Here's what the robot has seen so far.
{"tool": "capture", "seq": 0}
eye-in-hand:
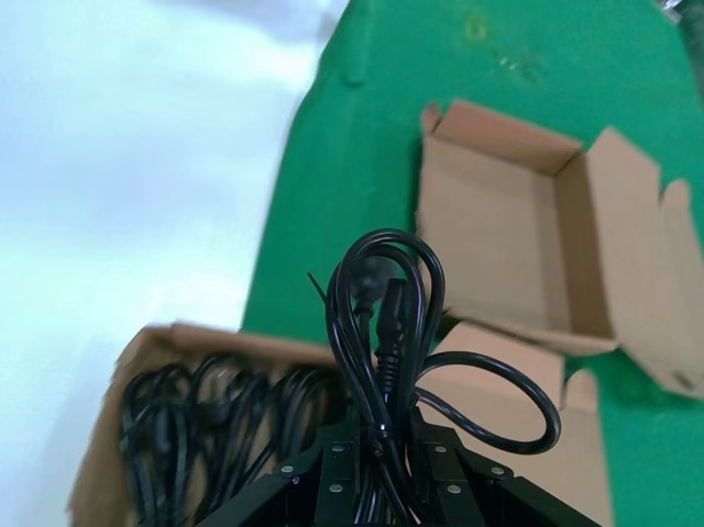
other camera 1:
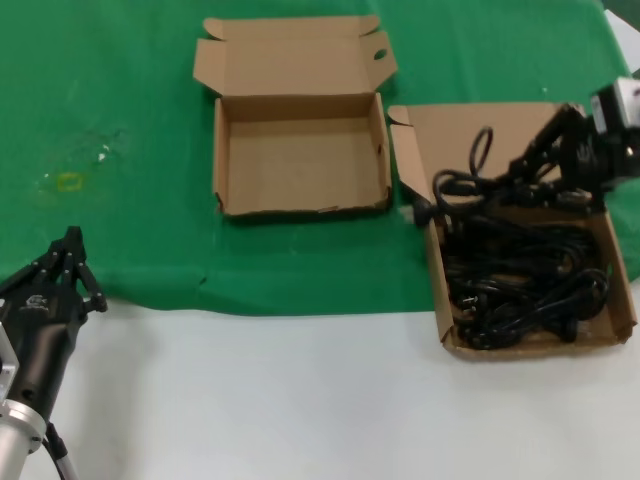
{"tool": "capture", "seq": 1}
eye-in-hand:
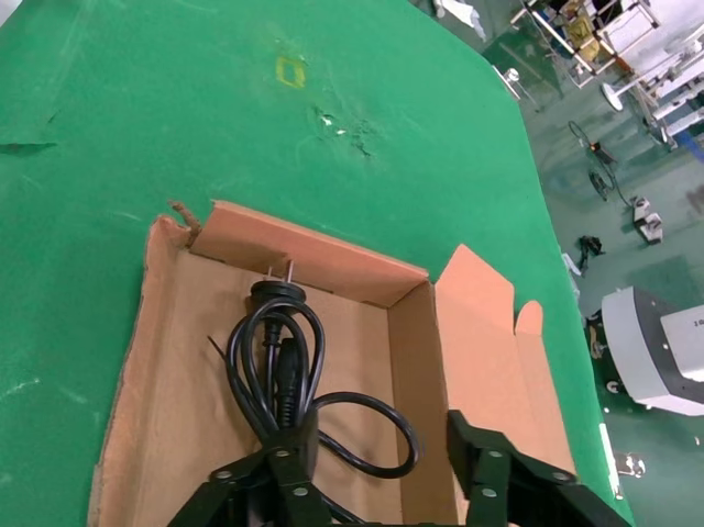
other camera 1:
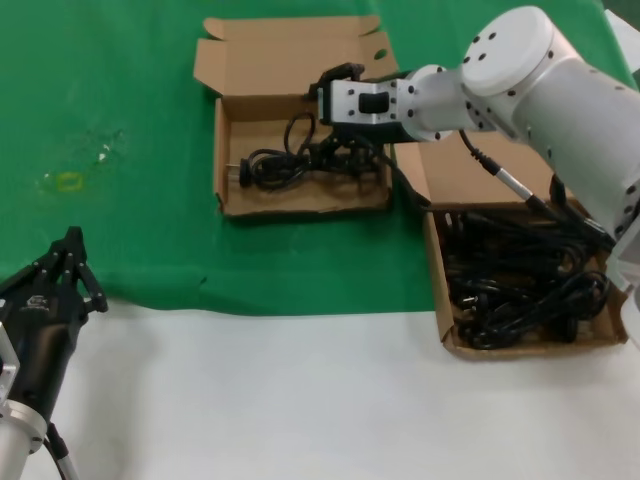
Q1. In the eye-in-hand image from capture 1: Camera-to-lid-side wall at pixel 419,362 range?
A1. I'd say 13.1 in.

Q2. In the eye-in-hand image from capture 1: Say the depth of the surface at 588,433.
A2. 18.4 in, roughly.

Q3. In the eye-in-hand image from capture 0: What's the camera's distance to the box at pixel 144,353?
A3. Depth: 12.5 in.

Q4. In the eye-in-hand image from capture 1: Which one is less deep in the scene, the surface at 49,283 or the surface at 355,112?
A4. The surface at 49,283 is closest.

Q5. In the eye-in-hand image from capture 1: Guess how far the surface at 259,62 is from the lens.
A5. It's 16.3 in away.

